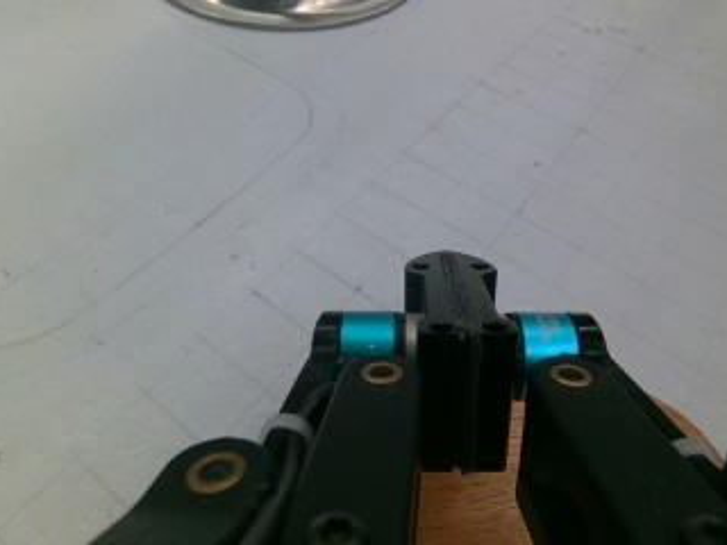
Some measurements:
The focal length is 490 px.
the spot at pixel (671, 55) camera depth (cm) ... 23.1
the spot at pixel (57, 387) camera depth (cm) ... 13.3
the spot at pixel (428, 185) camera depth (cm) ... 17.6
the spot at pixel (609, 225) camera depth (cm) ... 16.7
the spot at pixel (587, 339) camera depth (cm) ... 7.2
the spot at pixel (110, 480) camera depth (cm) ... 12.0
